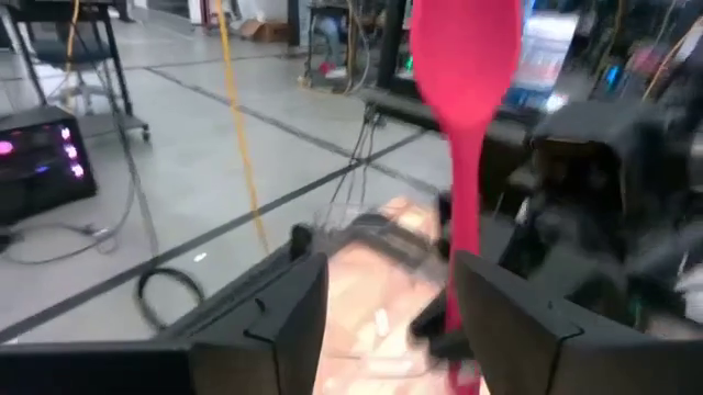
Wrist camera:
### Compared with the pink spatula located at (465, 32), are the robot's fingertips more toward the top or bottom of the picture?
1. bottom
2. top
1. bottom

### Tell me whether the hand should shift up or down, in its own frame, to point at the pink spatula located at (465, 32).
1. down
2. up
2. up

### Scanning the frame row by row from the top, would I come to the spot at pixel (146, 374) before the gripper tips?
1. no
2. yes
1. no

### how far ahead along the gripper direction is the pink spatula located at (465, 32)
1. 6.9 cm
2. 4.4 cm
2. 4.4 cm

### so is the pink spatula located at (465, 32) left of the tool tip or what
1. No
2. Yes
1. No

